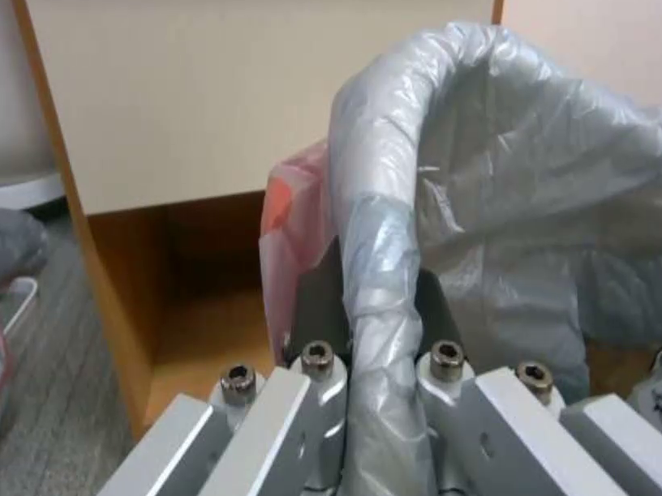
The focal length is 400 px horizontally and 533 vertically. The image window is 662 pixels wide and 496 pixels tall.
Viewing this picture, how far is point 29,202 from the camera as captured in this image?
88.0 cm

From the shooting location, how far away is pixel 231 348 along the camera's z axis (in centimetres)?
53.0

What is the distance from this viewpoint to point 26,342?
0.655 meters

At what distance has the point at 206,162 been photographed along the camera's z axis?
34.4 cm

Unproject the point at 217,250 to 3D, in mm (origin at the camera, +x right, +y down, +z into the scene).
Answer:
(-199, 3, 695)

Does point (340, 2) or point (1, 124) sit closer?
point (340, 2)

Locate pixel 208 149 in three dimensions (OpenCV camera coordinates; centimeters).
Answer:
(-10.4, -6.3, 34.0)

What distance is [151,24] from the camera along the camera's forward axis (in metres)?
0.295

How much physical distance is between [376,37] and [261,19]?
95 mm

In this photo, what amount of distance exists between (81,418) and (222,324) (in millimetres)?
221

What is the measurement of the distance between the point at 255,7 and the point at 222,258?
0.430 m

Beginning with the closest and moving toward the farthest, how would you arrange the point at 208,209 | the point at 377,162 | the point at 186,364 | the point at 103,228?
the point at 377,162
the point at 103,228
the point at 186,364
the point at 208,209

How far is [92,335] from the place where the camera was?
0.667 metres

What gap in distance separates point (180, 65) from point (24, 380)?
52.4cm

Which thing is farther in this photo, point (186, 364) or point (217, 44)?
point (186, 364)

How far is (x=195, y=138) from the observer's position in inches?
13.15

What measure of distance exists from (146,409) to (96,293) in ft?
0.454

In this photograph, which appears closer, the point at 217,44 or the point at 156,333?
the point at 217,44

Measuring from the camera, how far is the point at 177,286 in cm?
63.3

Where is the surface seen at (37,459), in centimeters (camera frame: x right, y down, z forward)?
(-38.0, 20.6, 50.3)

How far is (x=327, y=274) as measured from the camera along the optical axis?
12.6 cm

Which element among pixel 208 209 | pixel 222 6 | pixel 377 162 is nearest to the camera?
pixel 377 162
